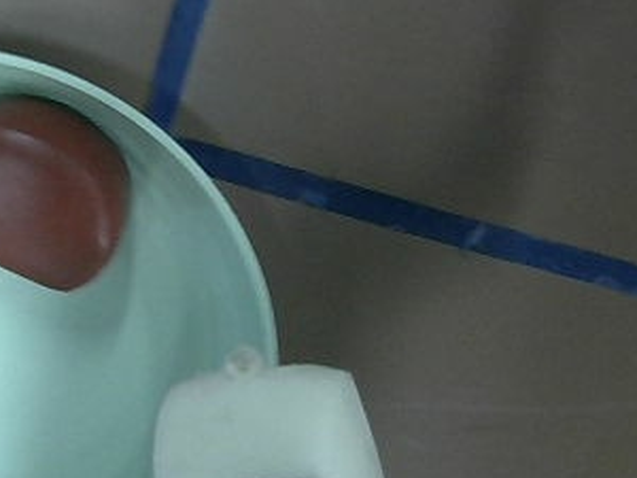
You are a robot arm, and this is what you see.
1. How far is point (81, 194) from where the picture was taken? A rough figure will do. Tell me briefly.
Approximately 26 cm.
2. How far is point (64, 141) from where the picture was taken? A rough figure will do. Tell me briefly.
Approximately 26 cm.
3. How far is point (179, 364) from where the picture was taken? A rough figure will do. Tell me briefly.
Approximately 31 cm.
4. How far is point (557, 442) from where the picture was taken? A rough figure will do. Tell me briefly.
Approximately 34 cm.
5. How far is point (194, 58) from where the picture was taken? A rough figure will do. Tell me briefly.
Approximately 29 cm.
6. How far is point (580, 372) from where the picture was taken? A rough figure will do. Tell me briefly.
Approximately 33 cm.
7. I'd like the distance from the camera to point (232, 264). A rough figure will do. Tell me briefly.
It's 29 cm away.
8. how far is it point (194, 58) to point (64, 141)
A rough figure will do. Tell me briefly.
Best guess: 5 cm.
